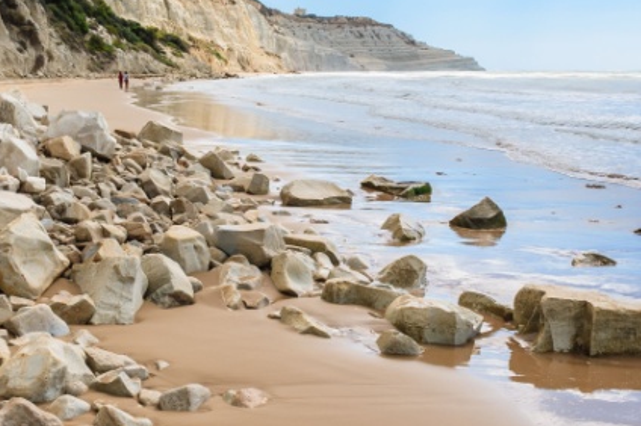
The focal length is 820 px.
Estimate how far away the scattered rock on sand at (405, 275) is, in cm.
598.8
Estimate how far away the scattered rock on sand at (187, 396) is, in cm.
348.4
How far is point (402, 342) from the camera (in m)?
4.52
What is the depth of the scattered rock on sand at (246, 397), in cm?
365.6
